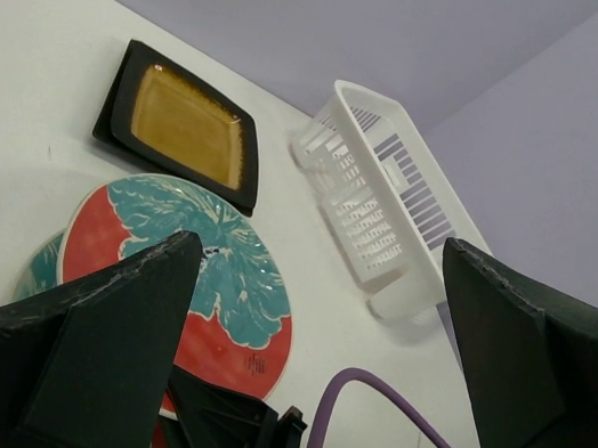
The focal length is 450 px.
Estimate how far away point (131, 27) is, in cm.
63.1
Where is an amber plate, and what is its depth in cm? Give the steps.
Position in the image: (162, 116)
Edges: (112, 87), (257, 161)
Size in pixels = √((257 - 112)² + (161 - 87)²) = 163 px
Physical size ≈ 20.3 cm
Depth = focal length · physical size / size in pixels = 450 · 20.3 / 163 = 56.0 cm
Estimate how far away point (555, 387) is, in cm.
7.5
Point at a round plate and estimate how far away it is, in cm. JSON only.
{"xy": [236, 334], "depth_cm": 38.6}
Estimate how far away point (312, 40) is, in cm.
78.9
